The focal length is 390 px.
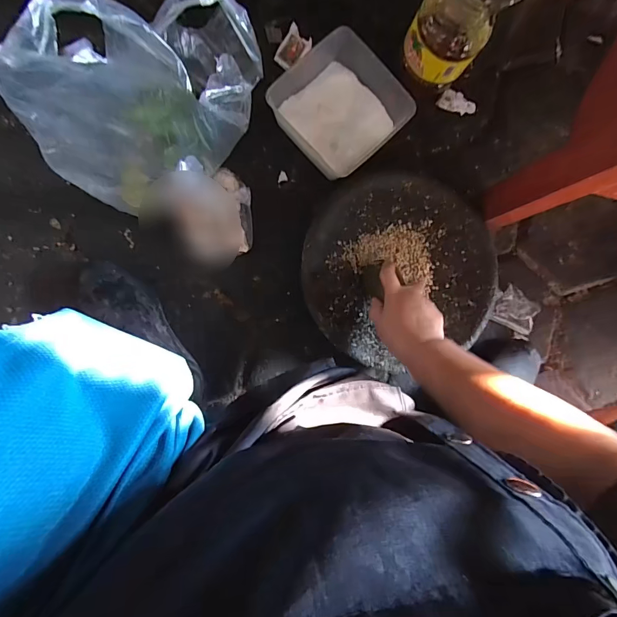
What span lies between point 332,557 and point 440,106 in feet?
2.297

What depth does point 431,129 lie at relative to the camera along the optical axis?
0.665 meters

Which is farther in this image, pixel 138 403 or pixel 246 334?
pixel 246 334

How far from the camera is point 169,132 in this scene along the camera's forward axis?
0.449 meters

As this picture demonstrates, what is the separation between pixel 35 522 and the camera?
22.2 centimetres

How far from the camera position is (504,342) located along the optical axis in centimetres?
65.9

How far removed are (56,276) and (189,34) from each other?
15.06 inches

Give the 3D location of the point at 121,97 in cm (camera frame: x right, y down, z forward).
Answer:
(-19.9, -22.5, 41.9)

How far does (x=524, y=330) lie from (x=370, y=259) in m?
0.296

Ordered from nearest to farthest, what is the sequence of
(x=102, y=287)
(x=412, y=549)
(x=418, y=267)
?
(x=412, y=549)
(x=102, y=287)
(x=418, y=267)

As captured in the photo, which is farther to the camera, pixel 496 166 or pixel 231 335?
pixel 496 166

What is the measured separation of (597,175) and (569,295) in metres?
0.334

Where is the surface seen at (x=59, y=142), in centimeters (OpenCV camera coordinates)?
(-29.7, -19.9, 47.0)

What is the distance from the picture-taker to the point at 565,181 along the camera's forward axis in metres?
0.461

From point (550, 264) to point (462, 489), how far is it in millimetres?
640

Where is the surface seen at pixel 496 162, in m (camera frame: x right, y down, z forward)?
(0.325, -0.251, 0.678)

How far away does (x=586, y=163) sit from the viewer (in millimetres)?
426

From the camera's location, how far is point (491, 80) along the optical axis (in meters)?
0.671

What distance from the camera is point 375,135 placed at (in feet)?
2.074

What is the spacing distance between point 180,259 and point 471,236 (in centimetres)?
45.2

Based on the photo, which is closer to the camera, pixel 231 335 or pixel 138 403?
pixel 138 403

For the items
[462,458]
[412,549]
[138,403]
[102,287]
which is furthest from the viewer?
[102,287]

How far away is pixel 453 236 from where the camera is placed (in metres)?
0.616
